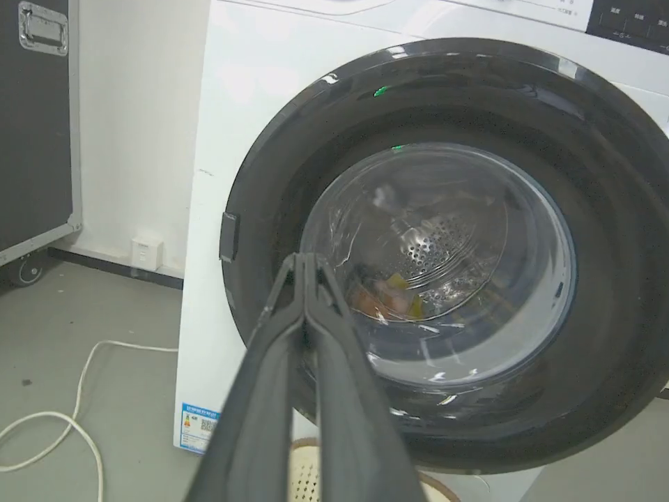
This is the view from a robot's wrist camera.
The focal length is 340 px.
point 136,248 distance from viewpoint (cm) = 107.6
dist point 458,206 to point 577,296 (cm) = 17.3
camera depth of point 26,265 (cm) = 94.7
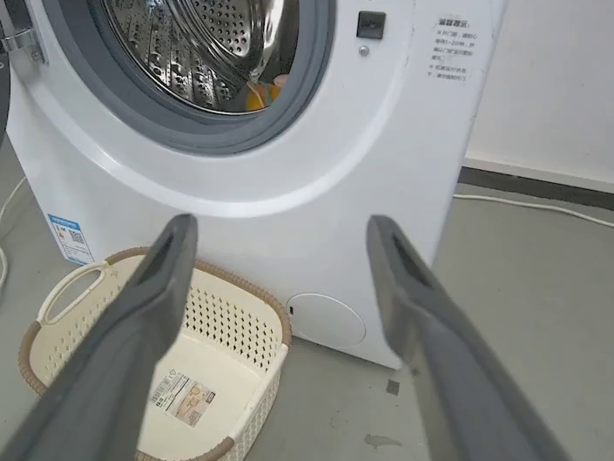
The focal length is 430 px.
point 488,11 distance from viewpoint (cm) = 30.9
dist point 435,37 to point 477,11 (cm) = 3.4
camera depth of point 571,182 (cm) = 91.8
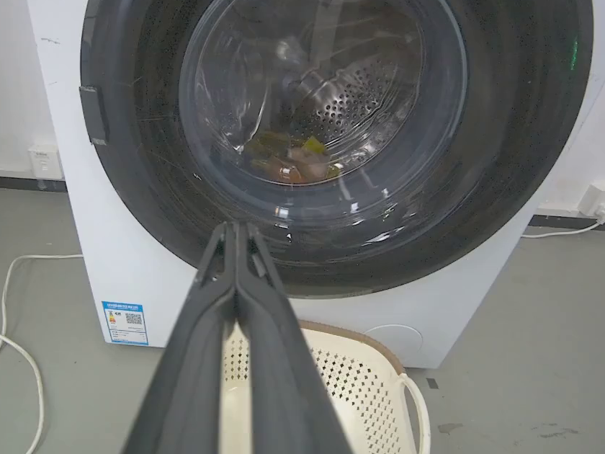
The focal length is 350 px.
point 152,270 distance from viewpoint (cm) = 51.3
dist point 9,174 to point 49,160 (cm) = 18.0
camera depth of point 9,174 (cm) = 97.4
